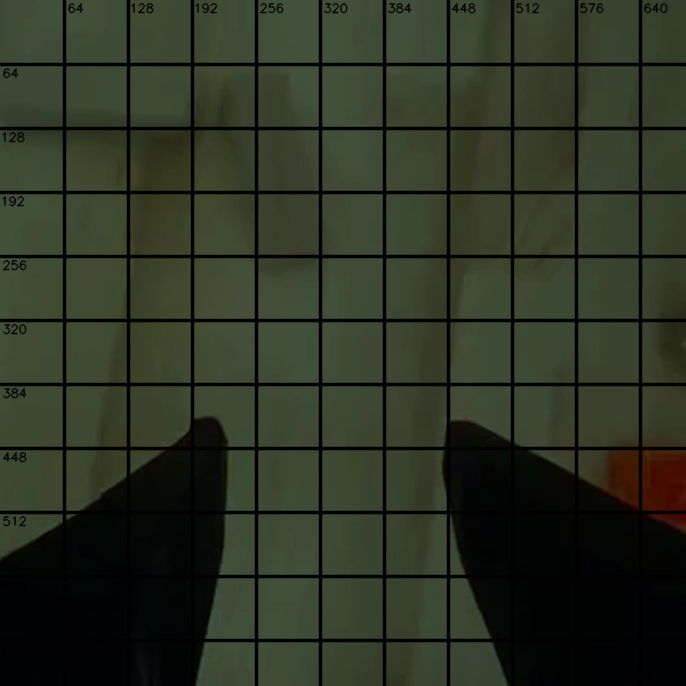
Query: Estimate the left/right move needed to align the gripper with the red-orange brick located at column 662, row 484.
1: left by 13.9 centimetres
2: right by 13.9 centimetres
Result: 2
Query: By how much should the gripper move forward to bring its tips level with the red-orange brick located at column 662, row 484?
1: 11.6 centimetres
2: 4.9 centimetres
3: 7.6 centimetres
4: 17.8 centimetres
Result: 1
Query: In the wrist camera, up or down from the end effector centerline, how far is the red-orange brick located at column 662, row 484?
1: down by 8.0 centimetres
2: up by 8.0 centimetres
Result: 1
